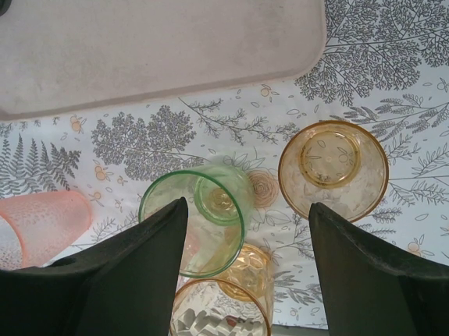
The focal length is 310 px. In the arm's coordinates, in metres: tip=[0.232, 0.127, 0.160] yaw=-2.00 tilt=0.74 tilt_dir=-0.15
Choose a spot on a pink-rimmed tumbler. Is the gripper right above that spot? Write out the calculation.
Pink-rimmed tumbler: pixel (40, 224)
Where the gripper would land: (273, 179)
Gap right in the picture: about -0.212 m
Gap up in the picture: about -0.052 m
Picture right, in the arm's axes = (cos(yaw), sin(yaw)) = (cos(-2.00), sin(-2.00)) = (-0.416, -0.909)
Picture up, in the arm's axes = (-sin(yaw), cos(yaw)) = (0.909, -0.416)
Move = gap right * picture right + gap up * picture up = -0.212 * (-0.416, -0.909) + (-0.052) * (0.909, -0.416) = (0.041, 0.214) m
Target = tip + move = (0.232, 0.127) + (0.041, 0.214) = (0.273, 0.341) m
Distance to move = sqrt(0.041^2 + 0.214^2) = 0.218 m
Lined up (within 0.02 m)? 0.218 >= 0.02, so no
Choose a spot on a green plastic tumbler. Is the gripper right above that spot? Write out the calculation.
Green plastic tumbler: pixel (221, 221)
Where the gripper would land: (273, 179)
Gap right in the picture: about -0.066 m
Gap up in the picture: about -0.061 m
Picture right, in the arm's axes = (cos(yaw), sin(yaw)) = (cos(-2.00), sin(-2.00)) = (-0.416, -0.909)
Picture up, in the arm's axes = (-sin(yaw), cos(yaw)) = (0.909, -0.416)
Move = gap right * picture right + gap up * picture up = -0.066 * (-0.416, -0.909) + (-0.061) * (0.909, -0.416) = (-0.028, 0.085) m
Target = tip + move = (0.232, 0.127) + (-0.028, 0.085) = (0.204, 0.212) m
Distance to move = sqrt((-0.028)^2 + 0.085^2) = 0.089 m
Lined up (within 0.02 m)? 0.089 >= 0.02, so no
